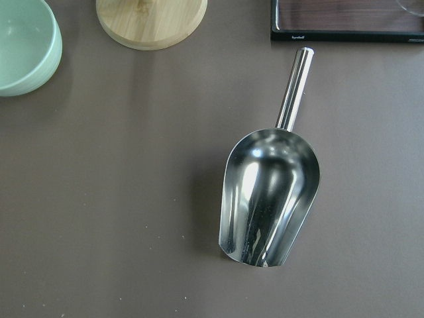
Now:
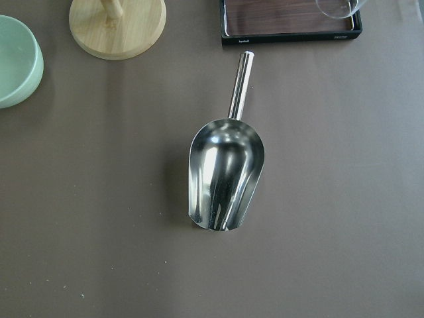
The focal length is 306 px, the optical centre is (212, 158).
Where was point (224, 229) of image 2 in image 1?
[261, 265]
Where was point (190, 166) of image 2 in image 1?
[225, 183]
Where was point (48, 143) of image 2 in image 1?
[59, 140]
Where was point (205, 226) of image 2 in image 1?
[237, 258]
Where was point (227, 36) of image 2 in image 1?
[278, 30]
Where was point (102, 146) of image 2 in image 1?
[121, 149]
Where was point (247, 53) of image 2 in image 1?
[305, 50]
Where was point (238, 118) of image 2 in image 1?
[289, 130]
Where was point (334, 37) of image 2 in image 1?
[409, 40]
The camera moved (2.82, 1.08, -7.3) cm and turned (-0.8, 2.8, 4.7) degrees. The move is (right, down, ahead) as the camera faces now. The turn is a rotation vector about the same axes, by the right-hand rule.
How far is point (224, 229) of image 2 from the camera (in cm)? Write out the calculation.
Match in image 1: (261, 265)
Lens distortion: small
Without the rotation = (261, 265) rotated by (0.8, -2.8, -4.7) degrees = (254, 256)
Shift in x = 254 − 224 = 30 px
Pixels from centre = 254 − 212 = 42 px
Depth = (focal length × move right − pixels from centre × move ahead) ÷ shift = (306 × 2.82 − 42 × (-7.3)) ÷ 30 = (862.92 − (-306.6)) ÷ 30 = 1169.52 ÷ 30 = 39.0 cm
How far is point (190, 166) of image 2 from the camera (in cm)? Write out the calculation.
Match in image 1: (225, 183)
Lens distortion: small
Without the rotation = (225, 183) rotated by (0.8, -2.8, -4.7) degrees = (212, 178)
Shift in x = 212 − 190 = 22 px
Pixels from centre = 212 − 212 = 0 px
Depth = (focal length × move right − pixels from centre × move ahead) ÷ shift = (306 × 2.82 − 0 × (-7.3)) ÷ 22 = (862.92 − 0) ÷ 22 = 862.92 ÷ 22 = 39.2 cm
